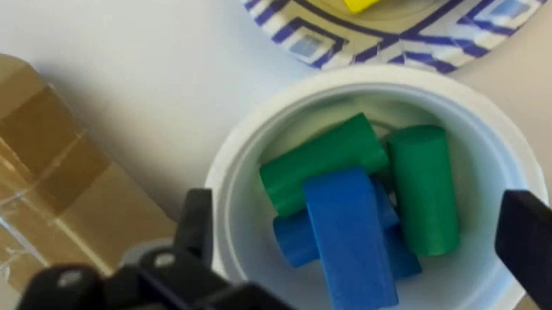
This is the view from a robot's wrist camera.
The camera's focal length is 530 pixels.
Looking through the camera, the white bowl at (480, 177) is about twenty-seven centimetres away.
Looking at the rectangular blue block at (352, 248) and the point at (520, 139), what sits nearer the lens is the point at (520, 139).
By my estimate, the point at (63, 41) is twenty-eight centimetres from the camera.
